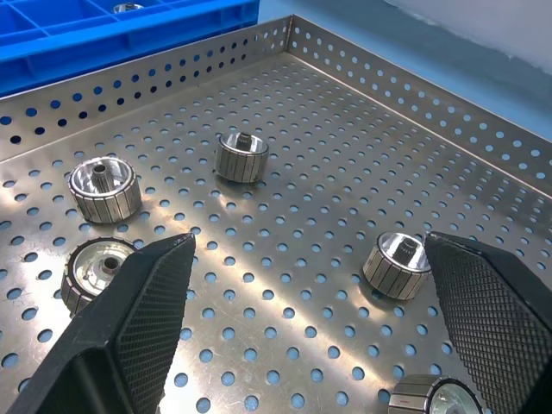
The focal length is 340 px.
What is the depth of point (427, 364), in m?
0.192
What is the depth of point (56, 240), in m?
0.204
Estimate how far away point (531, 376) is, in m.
0.062
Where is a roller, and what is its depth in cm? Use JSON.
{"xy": [396, 263], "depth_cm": 19.8}
